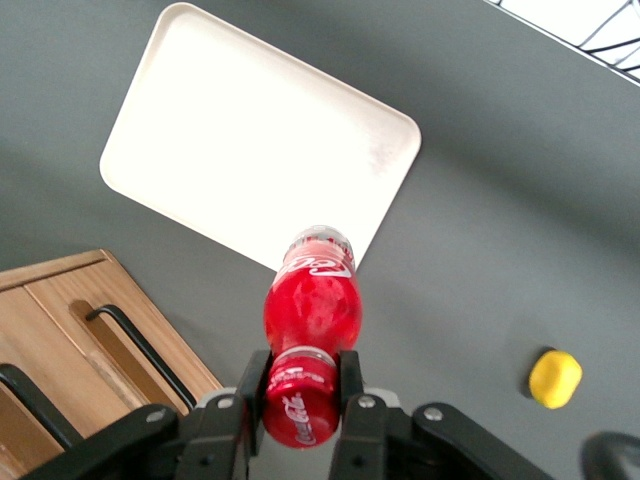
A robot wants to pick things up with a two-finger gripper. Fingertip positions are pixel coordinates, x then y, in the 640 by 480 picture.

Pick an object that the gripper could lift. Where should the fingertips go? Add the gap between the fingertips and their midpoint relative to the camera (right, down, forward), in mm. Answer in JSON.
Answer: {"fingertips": [[520, 376], [582, 378]], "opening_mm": 89, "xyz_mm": [327, 198, 550]}

